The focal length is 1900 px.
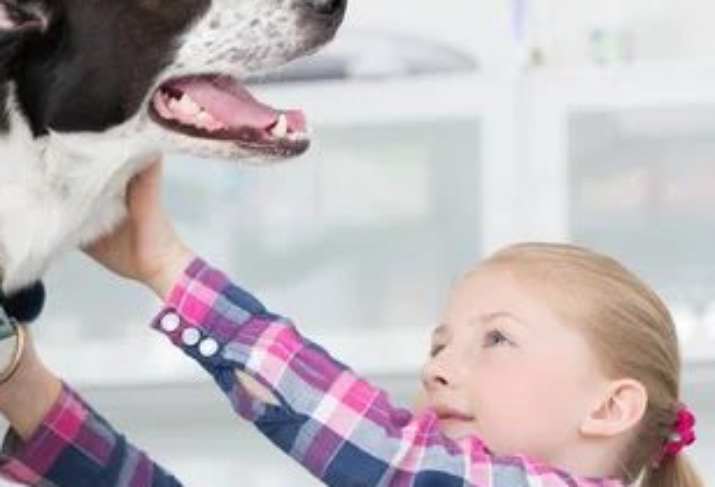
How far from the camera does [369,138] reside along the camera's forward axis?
313cm

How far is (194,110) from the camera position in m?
1.54

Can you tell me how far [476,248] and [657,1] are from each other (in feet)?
1.73

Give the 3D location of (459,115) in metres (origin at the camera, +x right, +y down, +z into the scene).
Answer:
(0.16, -0.21, 3.06)

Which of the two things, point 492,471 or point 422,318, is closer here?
point 492,471

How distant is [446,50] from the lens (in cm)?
313

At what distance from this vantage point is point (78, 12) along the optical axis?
151cm

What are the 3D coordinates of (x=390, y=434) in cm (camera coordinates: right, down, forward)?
(2, 14, 137)

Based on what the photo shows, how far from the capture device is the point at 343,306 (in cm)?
311

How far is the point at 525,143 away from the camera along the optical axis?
3025mm

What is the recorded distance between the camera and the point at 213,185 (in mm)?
3200

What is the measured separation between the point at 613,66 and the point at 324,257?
56cm

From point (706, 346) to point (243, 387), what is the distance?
1693mm

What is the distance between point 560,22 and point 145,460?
67.7 inches

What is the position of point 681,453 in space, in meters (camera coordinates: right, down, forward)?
(0.27, 0.18, 1.62)

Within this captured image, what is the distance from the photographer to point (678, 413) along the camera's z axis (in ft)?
5.21

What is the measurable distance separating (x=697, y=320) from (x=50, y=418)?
1632 mm

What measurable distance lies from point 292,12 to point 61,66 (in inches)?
7.8

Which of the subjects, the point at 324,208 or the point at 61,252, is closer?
the point at 61,252

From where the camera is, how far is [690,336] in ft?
9.79

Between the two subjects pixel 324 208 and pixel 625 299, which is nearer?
pixel 625 299
